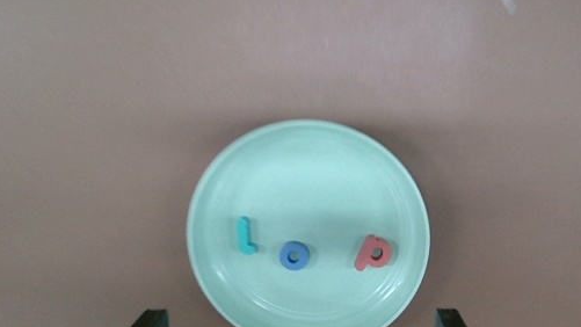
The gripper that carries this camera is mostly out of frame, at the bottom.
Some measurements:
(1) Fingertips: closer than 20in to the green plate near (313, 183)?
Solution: Yes
